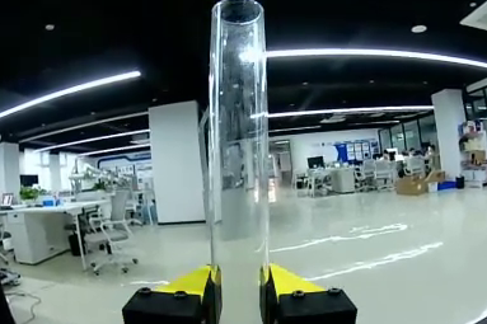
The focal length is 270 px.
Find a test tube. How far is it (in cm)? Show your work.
Pixel: (237, 80)
Edges: (210, 221), (267, 221)
Size in pixels = 267 - 210 = 57 px
True size ≈ 2.1 cm
Distance from the camera = focal length × true size / size in pixels = 270 × 2.1 / 57 = 9.9 cm
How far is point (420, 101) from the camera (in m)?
5.30
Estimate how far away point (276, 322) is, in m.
0.08
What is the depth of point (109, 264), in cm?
280.0
